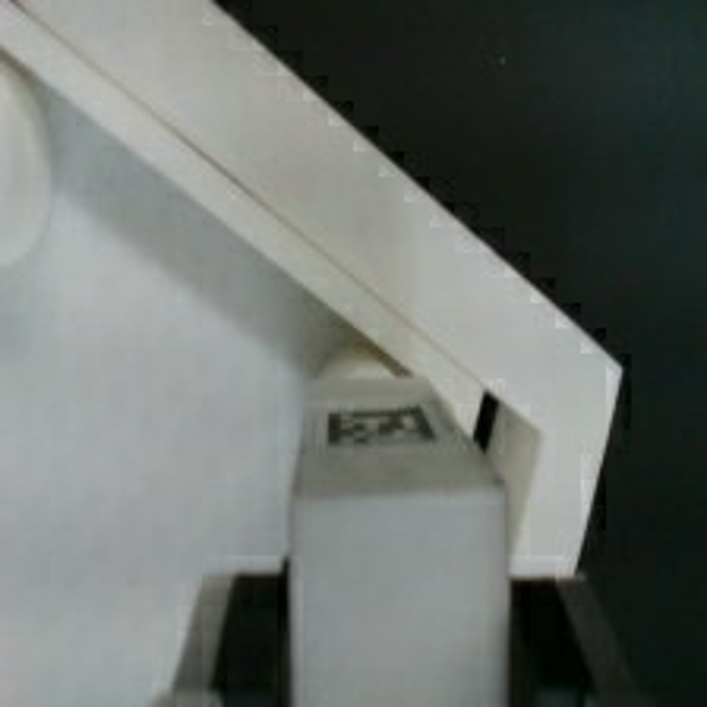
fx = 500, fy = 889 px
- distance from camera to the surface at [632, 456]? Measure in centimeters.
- 18.1 cm.
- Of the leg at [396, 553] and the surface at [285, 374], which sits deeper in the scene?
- The surface at [285, 374].
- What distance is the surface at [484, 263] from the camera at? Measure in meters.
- 0.137 m.
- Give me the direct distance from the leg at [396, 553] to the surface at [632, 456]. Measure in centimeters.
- 14.7 cm.
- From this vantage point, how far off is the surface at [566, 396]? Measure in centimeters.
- 14.3 cm.
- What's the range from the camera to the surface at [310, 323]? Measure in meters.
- 0.158 m.
